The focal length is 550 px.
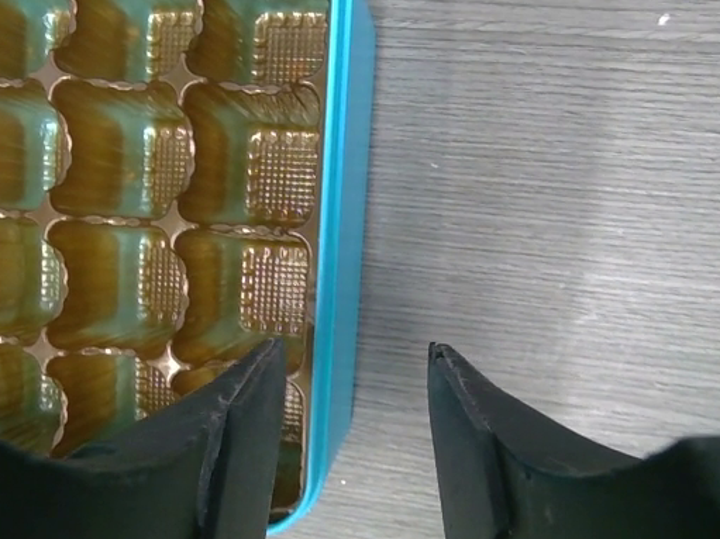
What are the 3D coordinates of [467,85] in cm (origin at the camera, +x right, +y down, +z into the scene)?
(3.8, -6.6, 20.0)

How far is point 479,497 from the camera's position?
0.082 m

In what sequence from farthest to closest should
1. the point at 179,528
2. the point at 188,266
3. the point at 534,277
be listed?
the point at 534,277 → the point at 188,266 → the point at 179,528

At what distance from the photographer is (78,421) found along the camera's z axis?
0.184m

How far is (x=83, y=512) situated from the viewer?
49 millimetres

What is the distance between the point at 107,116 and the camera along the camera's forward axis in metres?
0.189

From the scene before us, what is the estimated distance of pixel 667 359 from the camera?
19.3cm

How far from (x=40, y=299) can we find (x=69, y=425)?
0.053 meters

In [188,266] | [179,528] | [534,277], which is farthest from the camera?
[534,277]

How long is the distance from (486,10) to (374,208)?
0.080 meters

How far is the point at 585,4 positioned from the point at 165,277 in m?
0.179

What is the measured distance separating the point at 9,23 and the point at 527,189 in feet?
0.626

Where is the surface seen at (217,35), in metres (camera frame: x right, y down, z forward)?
(-0.045, -0.075, 0.179)

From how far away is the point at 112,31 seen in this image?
19.0 centimetres

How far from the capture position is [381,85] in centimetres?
20.3

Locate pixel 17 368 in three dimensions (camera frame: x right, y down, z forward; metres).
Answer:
(-0.122, 0.035, 0.195)

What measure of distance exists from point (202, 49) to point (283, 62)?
38 millimetres

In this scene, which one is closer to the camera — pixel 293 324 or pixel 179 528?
pixel 179 528

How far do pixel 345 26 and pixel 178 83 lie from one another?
5.2cm

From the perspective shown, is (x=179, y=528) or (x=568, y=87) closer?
(x=179, y=528)

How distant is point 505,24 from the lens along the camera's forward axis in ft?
0.645

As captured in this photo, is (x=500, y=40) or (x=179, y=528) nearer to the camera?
(x=179, y=528)

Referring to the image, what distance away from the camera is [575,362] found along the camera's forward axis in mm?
198
